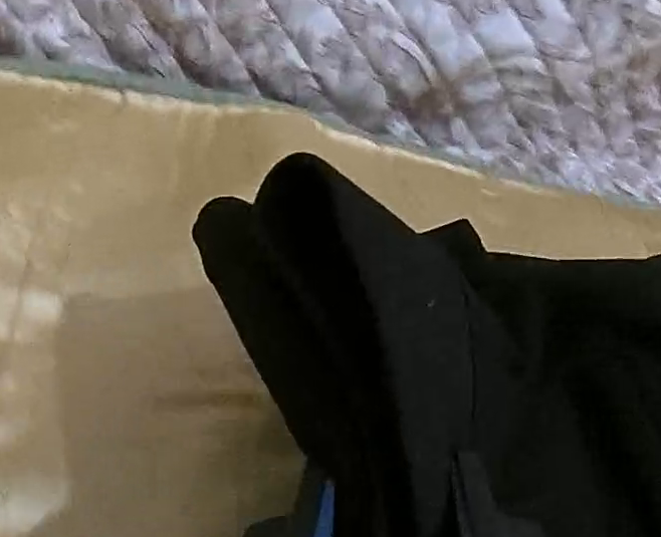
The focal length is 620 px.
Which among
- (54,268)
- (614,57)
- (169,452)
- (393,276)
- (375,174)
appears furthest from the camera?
(614,57)

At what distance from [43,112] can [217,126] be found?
98 millimetres

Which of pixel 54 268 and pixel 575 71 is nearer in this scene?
pixel 54 268

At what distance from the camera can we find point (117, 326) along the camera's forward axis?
235mm

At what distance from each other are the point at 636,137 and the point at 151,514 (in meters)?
0.492

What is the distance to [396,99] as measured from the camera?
1.329 feet

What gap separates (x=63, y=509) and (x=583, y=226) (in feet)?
1.159

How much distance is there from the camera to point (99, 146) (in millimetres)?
302

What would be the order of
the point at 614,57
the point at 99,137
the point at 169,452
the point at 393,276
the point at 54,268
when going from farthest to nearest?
the point at 614,57 → the point at 99,137 → the point at 54,268 → the point at 169,452 → the point at 393,276

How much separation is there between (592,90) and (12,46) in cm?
41.4

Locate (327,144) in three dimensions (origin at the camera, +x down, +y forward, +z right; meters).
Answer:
(-0.072, 0.355, -0.002)

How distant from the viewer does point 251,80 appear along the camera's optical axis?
1.247ft

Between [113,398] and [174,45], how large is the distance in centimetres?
23.7

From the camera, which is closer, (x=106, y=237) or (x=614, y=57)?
(x=106, y=237)

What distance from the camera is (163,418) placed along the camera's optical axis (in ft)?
0.690

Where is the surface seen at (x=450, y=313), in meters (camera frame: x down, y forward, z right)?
(0.010, 0.139, 0.027)

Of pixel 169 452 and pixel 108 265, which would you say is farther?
pixel 108 265

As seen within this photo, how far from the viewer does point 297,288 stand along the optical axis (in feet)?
0.427

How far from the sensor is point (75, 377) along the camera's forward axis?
8.42 inches

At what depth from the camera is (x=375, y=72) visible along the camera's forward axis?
392mm

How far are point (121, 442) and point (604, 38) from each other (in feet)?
1.290

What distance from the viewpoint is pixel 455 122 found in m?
0.429

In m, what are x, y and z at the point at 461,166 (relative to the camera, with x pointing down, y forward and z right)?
(-0.069, 0.402, 0.087)
